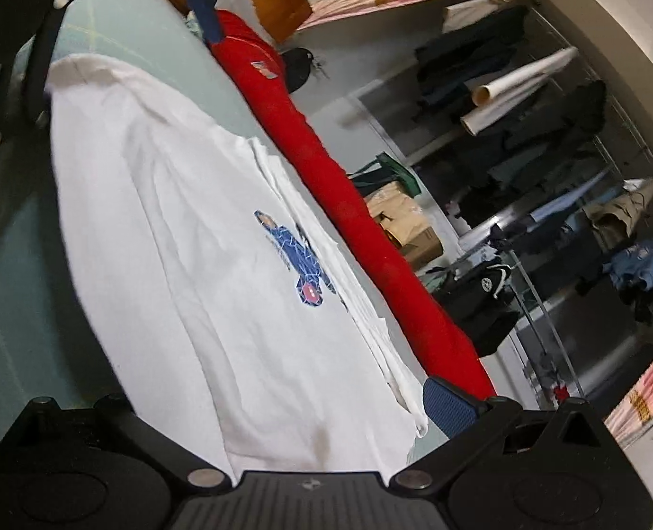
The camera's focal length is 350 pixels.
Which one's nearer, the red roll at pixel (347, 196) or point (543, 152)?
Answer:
The red roll at pixel (347, 196).
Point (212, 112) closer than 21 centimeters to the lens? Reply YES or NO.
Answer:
NO.
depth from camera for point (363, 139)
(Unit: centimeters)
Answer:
273.5 centimeters.
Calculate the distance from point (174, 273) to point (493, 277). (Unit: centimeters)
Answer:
180.4 centimeters.
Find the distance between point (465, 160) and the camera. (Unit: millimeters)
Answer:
2592 millimeters.
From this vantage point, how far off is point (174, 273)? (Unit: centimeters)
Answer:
13.7 centimeters.
